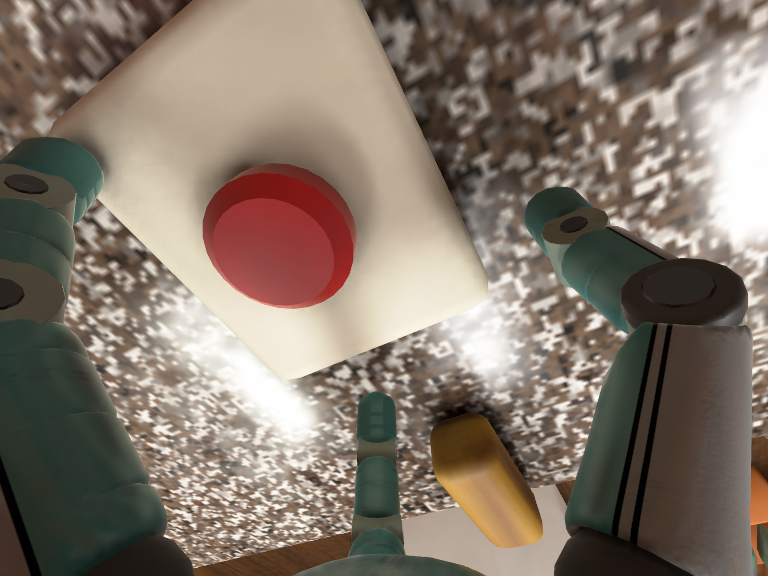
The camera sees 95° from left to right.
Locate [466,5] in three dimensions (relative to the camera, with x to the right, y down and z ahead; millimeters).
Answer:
(24, -83, 104)

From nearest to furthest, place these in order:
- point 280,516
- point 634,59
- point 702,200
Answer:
point 634,59
point 702,200
point 280,516

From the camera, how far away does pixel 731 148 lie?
12.3cm

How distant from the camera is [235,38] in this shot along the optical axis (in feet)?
0.28

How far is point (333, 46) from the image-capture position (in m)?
0.09

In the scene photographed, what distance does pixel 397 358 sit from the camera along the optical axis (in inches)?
7.17

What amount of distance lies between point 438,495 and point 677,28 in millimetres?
275

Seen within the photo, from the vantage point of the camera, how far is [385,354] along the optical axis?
18.1 centimetres

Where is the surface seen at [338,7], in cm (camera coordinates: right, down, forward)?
(-1.1, -6.5, 8.2)

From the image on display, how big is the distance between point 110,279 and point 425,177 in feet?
0.49

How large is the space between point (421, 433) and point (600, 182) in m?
0.16

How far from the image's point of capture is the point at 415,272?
0.390ft

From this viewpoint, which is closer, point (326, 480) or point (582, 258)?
point (582, 258)

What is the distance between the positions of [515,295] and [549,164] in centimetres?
5.7

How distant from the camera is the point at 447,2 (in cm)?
10.3

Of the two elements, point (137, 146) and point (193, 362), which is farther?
point (193, 362)

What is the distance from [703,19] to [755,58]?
2.2cm

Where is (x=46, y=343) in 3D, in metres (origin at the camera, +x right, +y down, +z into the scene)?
(-0.052, 0.009, 0.055)

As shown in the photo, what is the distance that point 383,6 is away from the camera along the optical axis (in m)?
0.10

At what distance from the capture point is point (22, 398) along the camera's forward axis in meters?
0.05

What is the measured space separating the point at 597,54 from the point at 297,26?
0.297 ft

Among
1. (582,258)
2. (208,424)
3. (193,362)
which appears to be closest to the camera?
(582,258)
